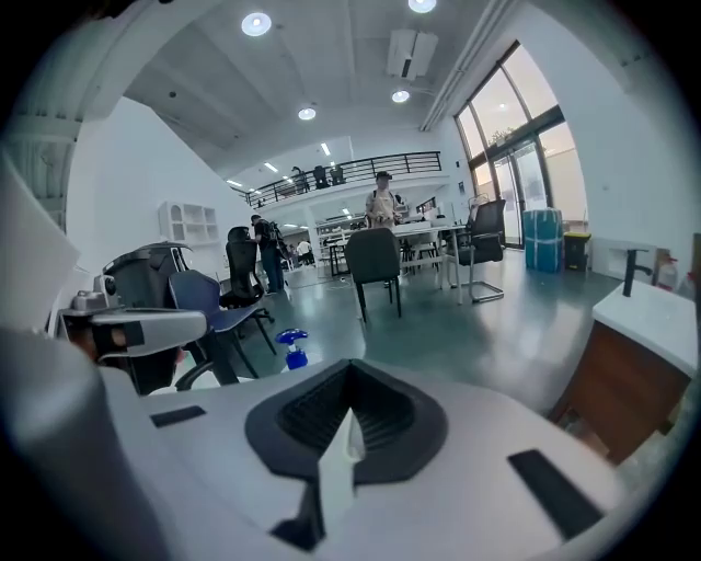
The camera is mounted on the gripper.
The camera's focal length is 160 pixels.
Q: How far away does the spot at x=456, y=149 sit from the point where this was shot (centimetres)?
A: 357.5
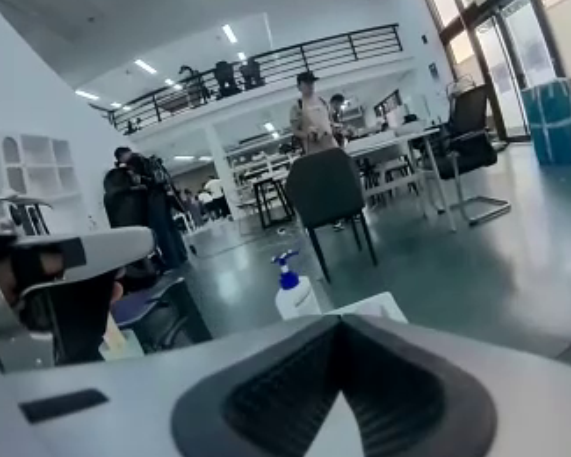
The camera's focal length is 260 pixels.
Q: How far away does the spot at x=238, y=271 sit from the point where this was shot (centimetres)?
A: 244.5
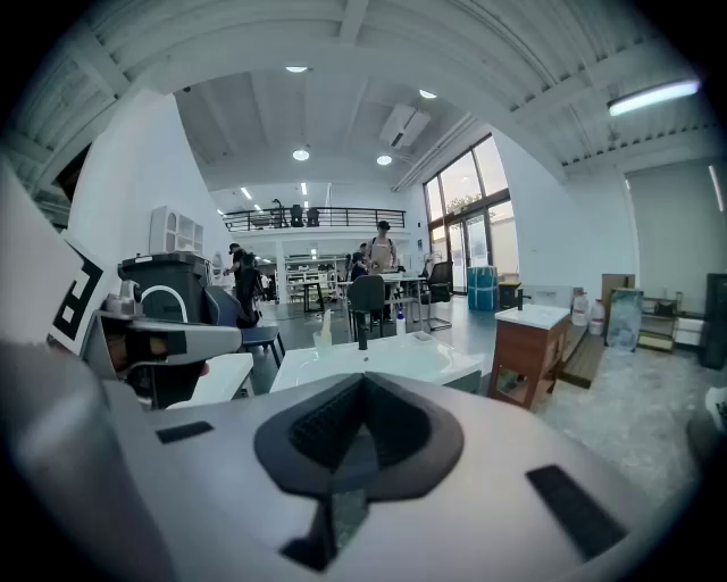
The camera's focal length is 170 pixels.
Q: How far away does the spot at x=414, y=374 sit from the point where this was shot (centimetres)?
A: 49.5
